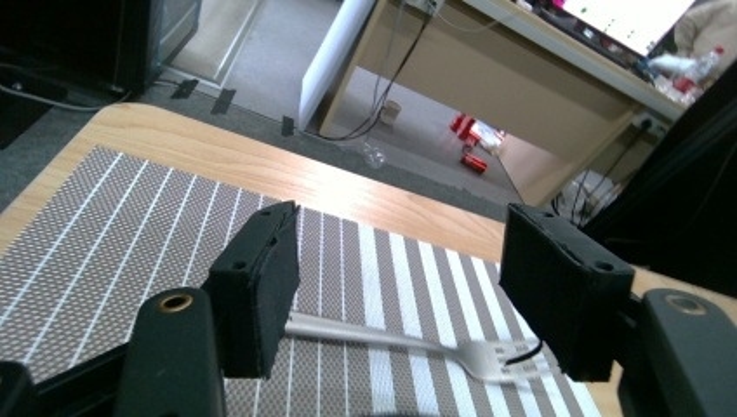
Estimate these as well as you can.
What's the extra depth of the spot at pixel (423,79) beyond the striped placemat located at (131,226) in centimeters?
124.4 cm
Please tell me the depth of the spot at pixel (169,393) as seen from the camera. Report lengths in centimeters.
4.7 cm
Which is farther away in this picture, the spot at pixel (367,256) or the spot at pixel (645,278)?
the spot at pixel (645,278)
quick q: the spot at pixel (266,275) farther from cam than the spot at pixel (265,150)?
no
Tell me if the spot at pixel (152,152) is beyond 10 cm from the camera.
yes
